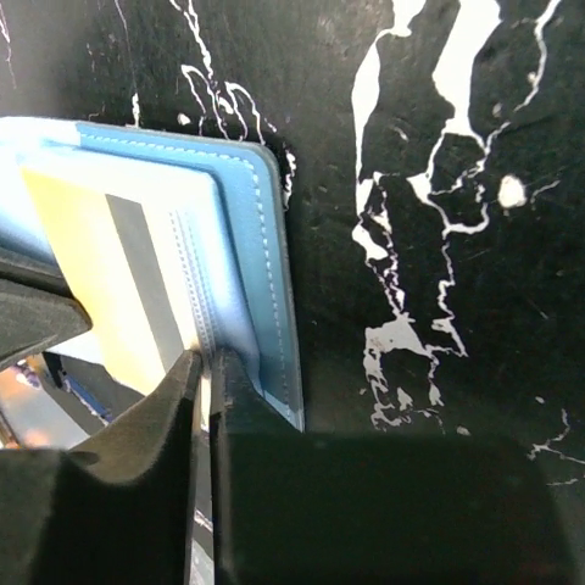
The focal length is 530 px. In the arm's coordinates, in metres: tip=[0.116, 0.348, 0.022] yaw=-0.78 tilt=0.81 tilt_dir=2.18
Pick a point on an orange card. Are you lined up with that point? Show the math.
Orange card: at (81, 254)
Spot straight below the gripper: (233, 341)
Offset right in the image ≈ -0.044 m
Offset up in the image ≈ 0.019 m
Image right, in the arm's axes = (cos(yaw), sin(yaw)) = (cos(-0.78), sin(-0.78)) = (0.711, -0.703)
Image up, in the arm's axes = (-sin(yaw), cos(yaw)) = (0.703, 0.711)
Move = offset right · image right + offset up · image up = -0.044 · (0.711, -0.703) + 0.019 · (0.703, 0.711) = (-0.018, 0.044) m
Goal = tip + move = (0.116, 0.348) + (-0.018, 0.044) = (0.098, 0.392) m
Length of the move = √((-0.018)² + 0.044²) = 0.048 m
Lined up (within 0.02 m)? 0.048 ≥ 0.02, so no
